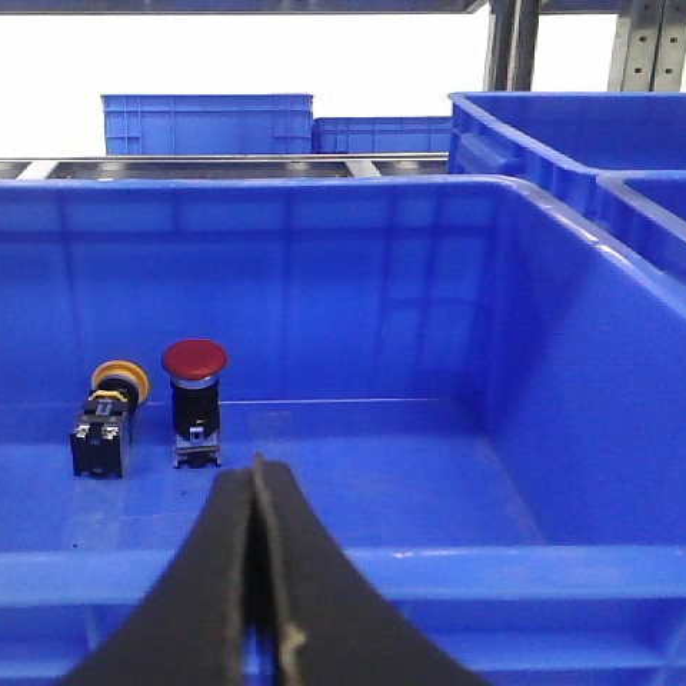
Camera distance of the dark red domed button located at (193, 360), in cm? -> approx. 39.0 cm
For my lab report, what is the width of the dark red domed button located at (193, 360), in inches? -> approx. 1.5 in
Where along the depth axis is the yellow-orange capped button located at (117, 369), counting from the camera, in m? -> approx. 0.451 m
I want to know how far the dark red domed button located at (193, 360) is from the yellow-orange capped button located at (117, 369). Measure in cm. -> approx. 8.2 cm
